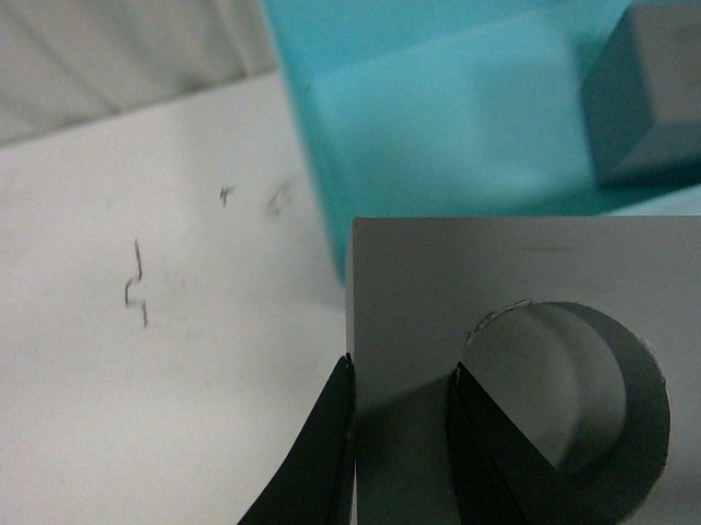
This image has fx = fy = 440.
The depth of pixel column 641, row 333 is 9.4 cm.
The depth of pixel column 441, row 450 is 8.9 cm.
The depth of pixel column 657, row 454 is 9.5 cm.
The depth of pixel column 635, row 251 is 9.5 cm.
